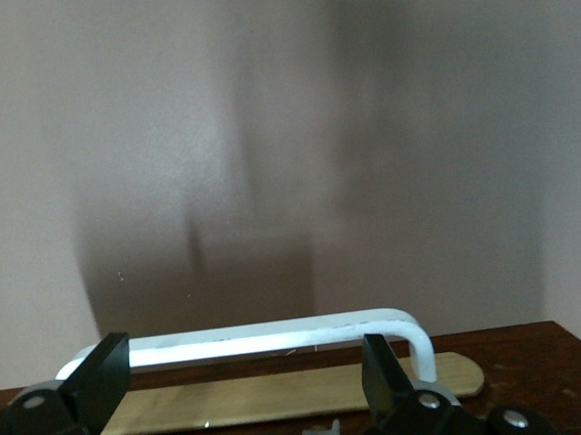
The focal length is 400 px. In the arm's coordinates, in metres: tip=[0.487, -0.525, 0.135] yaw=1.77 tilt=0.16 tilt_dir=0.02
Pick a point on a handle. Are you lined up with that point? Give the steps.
Handle: pixel (248, 338)
Spot straight below the gripper: (247, 341)
Offset right in the picture ≈ 0.001 m
Offset up in the picture ≈ 0.001 m
Picture right, in the arm's axes = (cos(yaw), sin(yaw)) = (cos(1.77), sin(1.77)) = (-0.198, 0.980)
Picture up, in the arm's axes = (-sin(yaw), cos(yaw)) = (-0.980, -0.198)
Move = offset right × picture right + offset up × picture up = 0.001 × (-0.198, 0.980) + 0.001 × (-0.980, -0.198) = (-0.001, 0.001) m
New position = tip + move = (0.487, -0.525) + (-0.001, 0.001) = (0.486, -0.524) m
Distance to move = √((-0.001)² + 0.001²) = 0.001 m
Lined up (within 0.02 m)? 0.001 < 0.02, so yes
